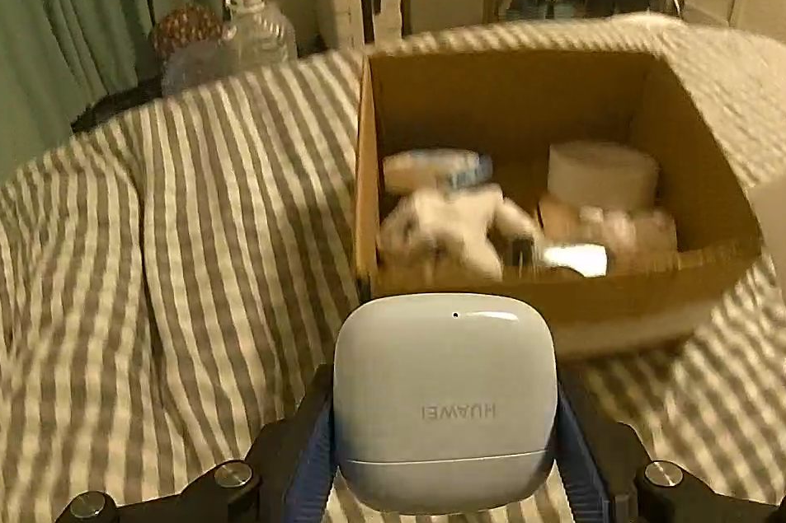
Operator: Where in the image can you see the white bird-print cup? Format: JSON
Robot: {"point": null}
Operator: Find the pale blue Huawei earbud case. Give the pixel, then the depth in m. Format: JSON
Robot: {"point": [445, 401], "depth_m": 0.09}
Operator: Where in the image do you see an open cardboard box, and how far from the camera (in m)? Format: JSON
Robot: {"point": [697, 148], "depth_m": 0.30}
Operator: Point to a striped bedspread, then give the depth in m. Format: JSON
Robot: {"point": [54, 346], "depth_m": 0.22}
